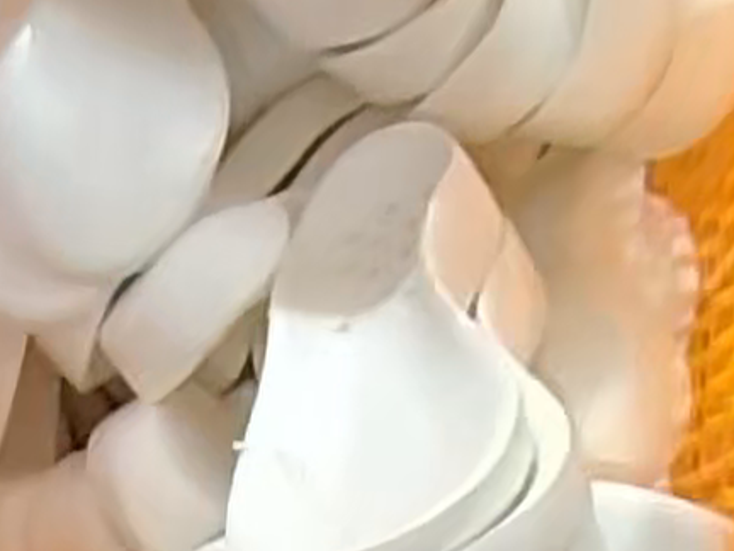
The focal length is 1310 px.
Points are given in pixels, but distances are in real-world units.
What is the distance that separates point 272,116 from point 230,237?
12.2 cm

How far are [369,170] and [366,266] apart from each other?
5.6 cm

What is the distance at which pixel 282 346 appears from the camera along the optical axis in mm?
569

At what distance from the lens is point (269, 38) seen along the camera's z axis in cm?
64.7

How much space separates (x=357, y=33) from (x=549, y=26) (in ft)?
0.294

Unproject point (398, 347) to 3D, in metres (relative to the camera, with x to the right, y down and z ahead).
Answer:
(0.011, 0.029, 0.539)

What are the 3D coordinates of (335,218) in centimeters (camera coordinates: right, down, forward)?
(-1.6, -2.7, 63.5)

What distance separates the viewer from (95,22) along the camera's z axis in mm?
646

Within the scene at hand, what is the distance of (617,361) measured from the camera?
0.590m

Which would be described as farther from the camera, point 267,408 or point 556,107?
point 556,107

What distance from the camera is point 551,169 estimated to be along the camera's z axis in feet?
2.480

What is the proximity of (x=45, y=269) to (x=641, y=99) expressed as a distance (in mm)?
293

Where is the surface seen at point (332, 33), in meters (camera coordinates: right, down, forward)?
(-0.018, -0.117, 0.638)

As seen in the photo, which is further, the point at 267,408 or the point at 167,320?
the point at 167,320

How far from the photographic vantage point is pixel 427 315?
538 mm

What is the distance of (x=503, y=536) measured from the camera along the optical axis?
1.382ft

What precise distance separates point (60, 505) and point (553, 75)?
0.314 metres

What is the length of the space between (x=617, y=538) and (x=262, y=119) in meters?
0.321

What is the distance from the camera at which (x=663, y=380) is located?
59.2 cm

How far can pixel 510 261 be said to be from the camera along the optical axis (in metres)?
0.638
